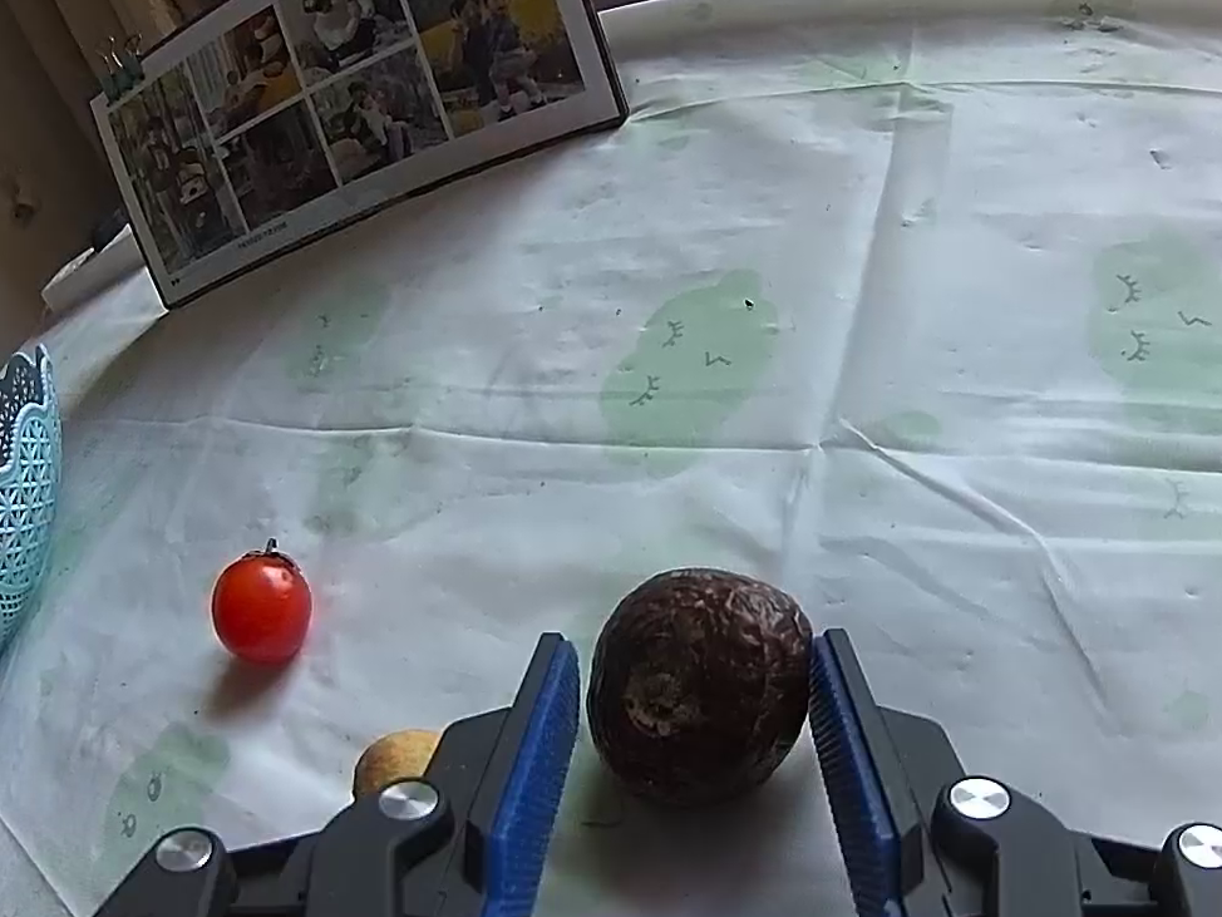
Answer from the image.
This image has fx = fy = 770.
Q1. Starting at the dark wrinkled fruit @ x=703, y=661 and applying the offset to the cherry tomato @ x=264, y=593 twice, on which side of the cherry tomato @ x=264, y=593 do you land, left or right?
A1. left

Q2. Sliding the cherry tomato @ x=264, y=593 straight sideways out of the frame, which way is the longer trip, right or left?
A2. right

